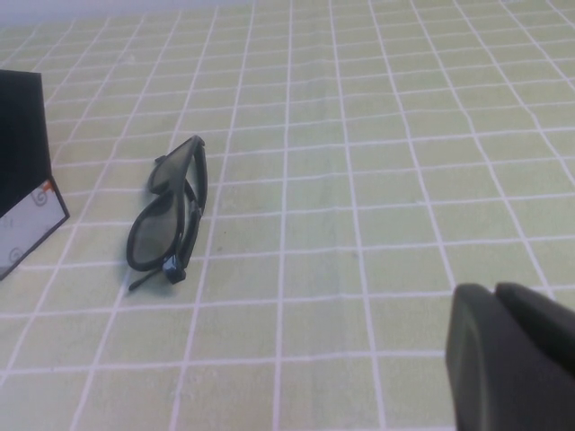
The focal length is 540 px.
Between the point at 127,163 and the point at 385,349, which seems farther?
the point at 127,163

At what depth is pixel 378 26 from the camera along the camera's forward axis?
60.8cm

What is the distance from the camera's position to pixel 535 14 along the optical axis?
58.9cm

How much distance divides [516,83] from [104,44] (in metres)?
0.459

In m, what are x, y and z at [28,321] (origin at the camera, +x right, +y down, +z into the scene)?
(-0.152, 0.056, 0.326)

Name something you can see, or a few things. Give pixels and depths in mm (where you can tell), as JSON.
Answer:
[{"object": "case", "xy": [22, 194], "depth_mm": 360}, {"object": "glasses", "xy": [170, 216]}]

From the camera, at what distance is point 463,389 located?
0.109m

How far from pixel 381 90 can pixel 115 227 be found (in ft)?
0.875

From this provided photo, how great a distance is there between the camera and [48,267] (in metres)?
0.361

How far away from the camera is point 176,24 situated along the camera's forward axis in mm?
677

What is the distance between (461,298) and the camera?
113 millimetres

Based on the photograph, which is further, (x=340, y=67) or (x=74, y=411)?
(x=340, y=67)

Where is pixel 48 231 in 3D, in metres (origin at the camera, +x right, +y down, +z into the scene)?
(-0.166, 0.003, 0.385)

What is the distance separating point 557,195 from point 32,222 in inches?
13.85

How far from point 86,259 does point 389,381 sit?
0.211 metres

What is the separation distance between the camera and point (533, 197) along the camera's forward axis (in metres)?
0.367

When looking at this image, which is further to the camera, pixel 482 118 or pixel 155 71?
pixel 155 71

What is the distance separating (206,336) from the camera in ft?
1.000
